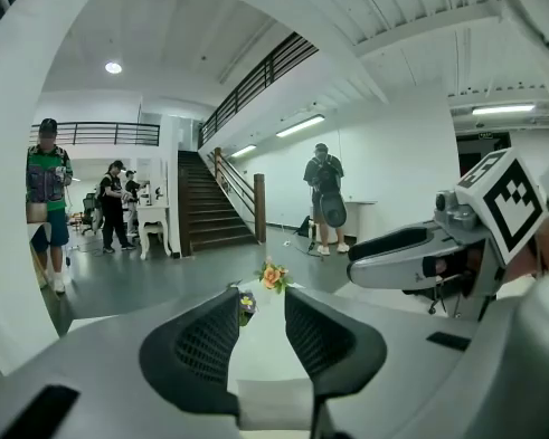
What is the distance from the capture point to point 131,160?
13.123 feet

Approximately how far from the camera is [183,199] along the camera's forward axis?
2180 mm

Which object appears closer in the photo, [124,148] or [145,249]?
[145,249]

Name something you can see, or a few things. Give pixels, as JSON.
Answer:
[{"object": "case", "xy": [273, 403]}]

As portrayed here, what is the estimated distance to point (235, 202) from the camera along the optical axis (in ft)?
12.340

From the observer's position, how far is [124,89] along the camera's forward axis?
132.17 inches

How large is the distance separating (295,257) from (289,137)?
9.036 ft

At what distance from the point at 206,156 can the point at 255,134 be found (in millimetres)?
1907

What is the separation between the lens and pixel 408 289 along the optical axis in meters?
0.125

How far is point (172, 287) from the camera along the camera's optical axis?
146.5 centimetres

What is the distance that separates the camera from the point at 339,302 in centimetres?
8.8

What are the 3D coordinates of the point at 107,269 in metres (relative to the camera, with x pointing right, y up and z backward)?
(-2.123, -0.711, -1.576)

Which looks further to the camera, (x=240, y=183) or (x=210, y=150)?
(x=210, y=150)

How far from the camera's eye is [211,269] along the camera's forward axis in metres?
1.939

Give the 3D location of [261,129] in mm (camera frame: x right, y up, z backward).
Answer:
(-282, 2055, -3499)

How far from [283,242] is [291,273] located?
1.171m

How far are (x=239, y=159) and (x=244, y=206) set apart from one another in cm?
222.5

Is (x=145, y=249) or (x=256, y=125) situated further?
(x=256, y=125)
